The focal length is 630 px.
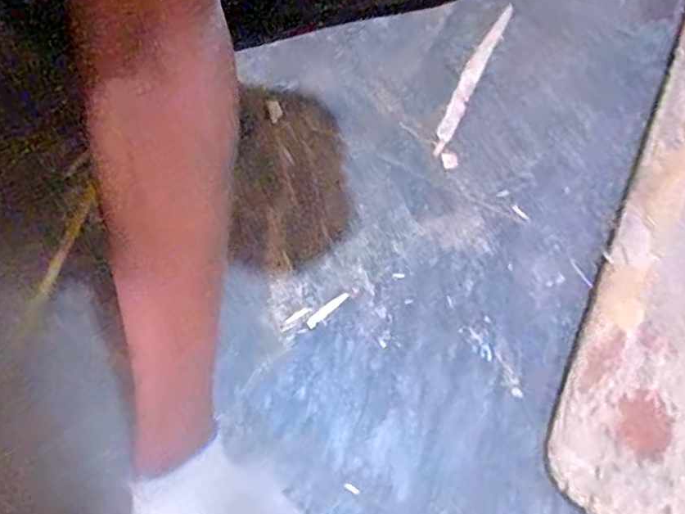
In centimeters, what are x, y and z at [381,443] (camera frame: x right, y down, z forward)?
(3.2, 15.6, 53.0)

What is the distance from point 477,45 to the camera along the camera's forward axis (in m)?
0.732

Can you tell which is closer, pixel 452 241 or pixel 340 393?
pixel 340 393

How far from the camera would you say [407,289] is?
0.590 meters

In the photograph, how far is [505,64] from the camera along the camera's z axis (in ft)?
2.407

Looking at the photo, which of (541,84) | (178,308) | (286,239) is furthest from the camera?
(541,84)

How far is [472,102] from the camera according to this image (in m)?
0.695

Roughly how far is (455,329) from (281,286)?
0.162 meters

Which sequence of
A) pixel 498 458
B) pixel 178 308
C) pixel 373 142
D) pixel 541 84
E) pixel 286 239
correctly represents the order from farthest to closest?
pixel 541 84
pixel 373 142
pixel 286 239
pixel 498 458
pixel 178 308

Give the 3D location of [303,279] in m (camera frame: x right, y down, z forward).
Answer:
(-0.038, 0.021, 0.581)

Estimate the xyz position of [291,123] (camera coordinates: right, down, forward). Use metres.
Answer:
(-0.054, -0.139, 0.652)

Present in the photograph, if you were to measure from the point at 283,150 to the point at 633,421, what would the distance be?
1.316ft

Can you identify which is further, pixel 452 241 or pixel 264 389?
pixel 452 241

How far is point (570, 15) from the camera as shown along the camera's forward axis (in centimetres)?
79.2

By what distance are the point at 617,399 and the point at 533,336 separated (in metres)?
0.084

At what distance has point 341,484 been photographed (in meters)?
0.513

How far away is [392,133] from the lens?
2.197 ft

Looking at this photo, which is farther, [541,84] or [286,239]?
[541,84]

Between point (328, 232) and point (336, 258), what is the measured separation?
1.12 inches

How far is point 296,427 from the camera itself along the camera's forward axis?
1.734 ft

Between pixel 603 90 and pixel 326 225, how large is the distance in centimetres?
37.0

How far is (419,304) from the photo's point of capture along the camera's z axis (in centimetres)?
58.4

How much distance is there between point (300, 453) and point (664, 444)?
0.300 m
